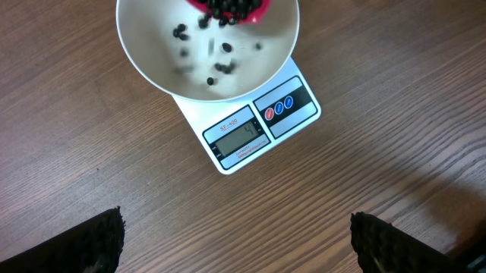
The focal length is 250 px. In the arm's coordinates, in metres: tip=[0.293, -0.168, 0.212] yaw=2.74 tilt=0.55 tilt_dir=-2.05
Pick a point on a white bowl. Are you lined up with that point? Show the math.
White bowl: pixel (148, 41)
Spot straight below the gripper: (234, 178)
Error right in the image ≈ -0.095 m
Error up in the image ≈ 0.150 m
Image right, in the arm's axes = (cos(yaw), sin(yaw)) = (cos(2.74), sin(2.74)) = (-0.920, 0.391)
Image up, in the arm's axes = (-sin(yaw), cos(yaw)) = (-0.391, -0.920)
Move = error right * image right + error up * image up = -0.095 * (-0.920, 0.391) + 0.150 * (-0.391, -0.920) = (0.029, -0.175) m
Target = tip + move = (0.293, -0.168) + (0.029, -0.175) = (0.322, -0.343) m
Distance to move = sqrt(0.029^2 + (-0.175)^2) = 0.177 m
Lined up (within 0.02 m)? 0.177 >= 0.02, so no
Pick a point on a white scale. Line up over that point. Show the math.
White scale: pixel (262, 122)
Spot straight below the gripper: (234, 178)
Error right in the image ≈ 0.033 m
Error up in the image ≈ 0.071 m
Image right, in the arm's axes = (cos(yaw), sin(yaw)) = (cos(2.74), sin(2.74)) = (-0.920, 0.391)
Image up, in the arm's axes = (-sin(yaw), cos(yaw)) = (-0.391, -0.920)
Move = error right * image right + error up * image up = 0.033 * (-0.920, 0.391) + 0.071 * (-0.391, -0.920) = (-0.058, -0.052) m
Target = tip + move = (0.293, -0.168) + (-0.058, -0.052) = (0.235, -0.220) m
Distance to move = sqrt((-0.058)^2 + (-0.052)^2) = 0.078 m
Lined up before the move (within 0.02 m)? 0.078 >= 0.02, so no
